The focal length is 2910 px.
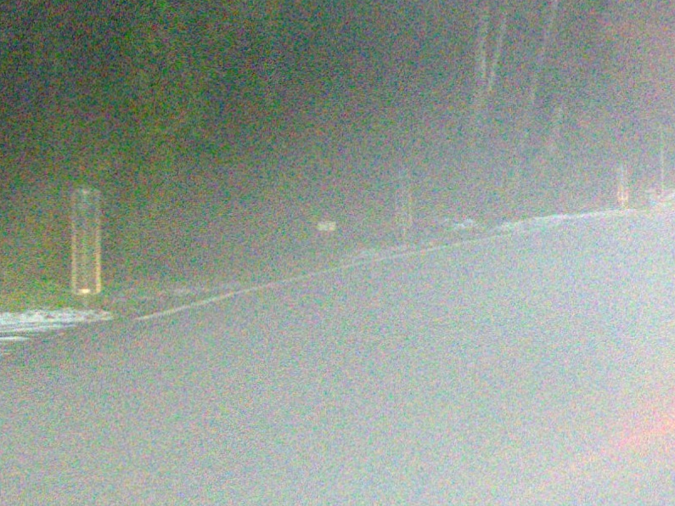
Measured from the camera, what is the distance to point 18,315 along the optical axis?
88.7 ft

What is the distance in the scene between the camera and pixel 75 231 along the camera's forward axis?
3231 centimetres

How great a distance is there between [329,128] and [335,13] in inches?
79.2

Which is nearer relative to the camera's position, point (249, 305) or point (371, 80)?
point (249, 305)

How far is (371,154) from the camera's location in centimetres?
6159

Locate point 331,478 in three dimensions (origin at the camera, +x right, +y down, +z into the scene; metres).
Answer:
(-0.03, 1.05, 13.69)

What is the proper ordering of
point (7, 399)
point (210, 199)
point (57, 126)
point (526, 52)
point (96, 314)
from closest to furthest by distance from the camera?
1. point (7, 399)
2. point (96, 314)
3. point (57, 126)
4. point (210, 199)
5. point (526, 52)

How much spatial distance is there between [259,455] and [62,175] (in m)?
17.4

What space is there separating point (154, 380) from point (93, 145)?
1212cm

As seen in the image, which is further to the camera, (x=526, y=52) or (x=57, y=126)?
(x=526, y=52)

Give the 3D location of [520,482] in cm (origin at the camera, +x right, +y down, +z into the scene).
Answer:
(86, 108, 1373)

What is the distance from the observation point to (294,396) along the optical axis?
18.9 m

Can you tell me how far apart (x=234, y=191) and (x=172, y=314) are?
686 inches

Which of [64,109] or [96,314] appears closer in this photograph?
[96,314]

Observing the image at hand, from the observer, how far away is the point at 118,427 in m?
16.3

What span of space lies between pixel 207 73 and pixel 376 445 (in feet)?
73.7

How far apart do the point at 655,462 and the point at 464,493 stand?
1.68 meters

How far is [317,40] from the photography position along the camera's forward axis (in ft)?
164

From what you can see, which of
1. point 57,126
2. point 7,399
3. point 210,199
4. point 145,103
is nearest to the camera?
point 7,399

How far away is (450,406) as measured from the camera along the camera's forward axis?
17.7 m

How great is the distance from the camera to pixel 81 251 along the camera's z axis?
106ft

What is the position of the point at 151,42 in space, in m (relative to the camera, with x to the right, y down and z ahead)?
(-2.19, -2.46, 34.34)

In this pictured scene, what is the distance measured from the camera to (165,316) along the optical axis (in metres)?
27.9
